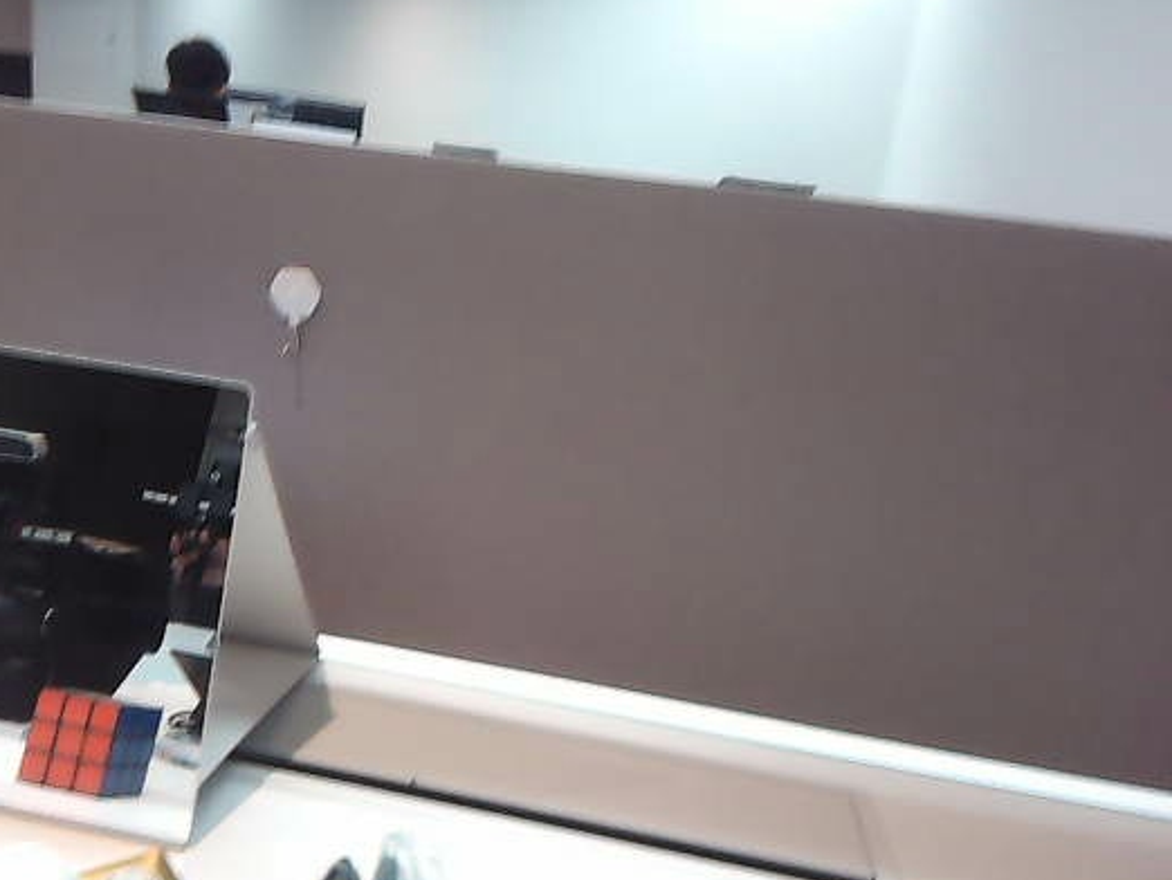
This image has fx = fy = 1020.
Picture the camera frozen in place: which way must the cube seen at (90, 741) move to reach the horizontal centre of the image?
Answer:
right
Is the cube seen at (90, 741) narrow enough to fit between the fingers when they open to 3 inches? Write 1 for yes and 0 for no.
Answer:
1
